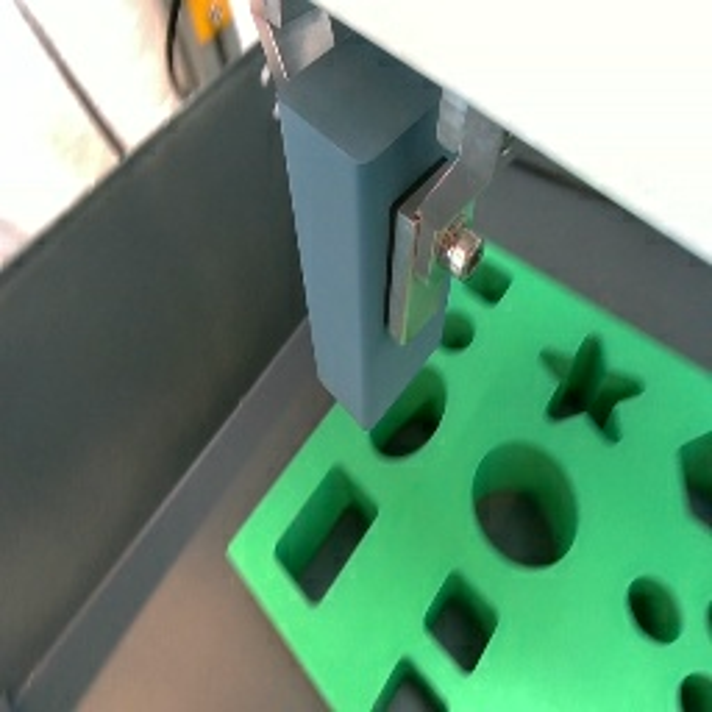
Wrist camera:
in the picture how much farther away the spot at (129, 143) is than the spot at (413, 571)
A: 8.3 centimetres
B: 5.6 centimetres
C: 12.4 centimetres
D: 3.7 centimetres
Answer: C: 12.4 centimetres
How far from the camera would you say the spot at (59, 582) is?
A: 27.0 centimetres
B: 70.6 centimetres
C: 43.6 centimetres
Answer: A: 27.0 centimetres
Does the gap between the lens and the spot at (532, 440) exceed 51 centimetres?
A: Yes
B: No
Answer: B: No
